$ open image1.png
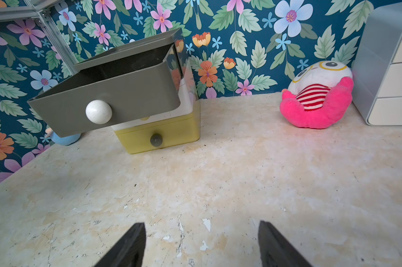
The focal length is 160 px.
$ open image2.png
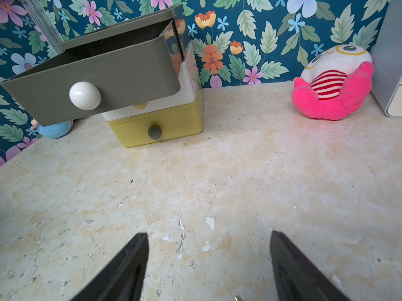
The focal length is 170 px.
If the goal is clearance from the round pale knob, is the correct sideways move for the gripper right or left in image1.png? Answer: Right.
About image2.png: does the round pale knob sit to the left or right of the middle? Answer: Left.
